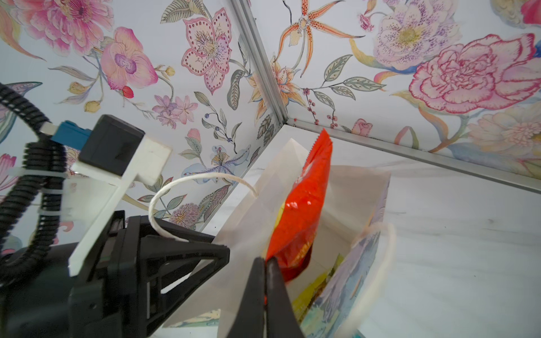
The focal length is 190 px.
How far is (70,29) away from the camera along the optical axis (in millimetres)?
297

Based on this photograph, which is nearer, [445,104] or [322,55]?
[445,104]

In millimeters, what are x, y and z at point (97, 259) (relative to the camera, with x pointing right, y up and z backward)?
(-108, -61, -123)

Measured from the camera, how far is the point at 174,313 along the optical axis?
0.156 m

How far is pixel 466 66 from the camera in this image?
30.7cm

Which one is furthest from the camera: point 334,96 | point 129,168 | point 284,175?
point 334,96

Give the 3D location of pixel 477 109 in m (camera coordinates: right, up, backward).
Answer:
(0.382, 0.083, -0.336)

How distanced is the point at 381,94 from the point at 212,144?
1.450 ft

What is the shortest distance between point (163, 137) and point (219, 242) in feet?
1.125

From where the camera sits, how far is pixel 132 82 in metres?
0.372

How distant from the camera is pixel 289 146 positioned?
22.5 centimetres

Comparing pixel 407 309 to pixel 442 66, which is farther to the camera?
pixel 442 66

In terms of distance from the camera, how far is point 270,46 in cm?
51.7

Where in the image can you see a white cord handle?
(194,177)

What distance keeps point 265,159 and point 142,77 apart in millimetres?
366

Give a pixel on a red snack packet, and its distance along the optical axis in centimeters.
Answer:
(304,210), 10.1 centimeters

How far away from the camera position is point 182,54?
0.421 m

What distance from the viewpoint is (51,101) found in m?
0.306

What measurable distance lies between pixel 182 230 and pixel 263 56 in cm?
50.2
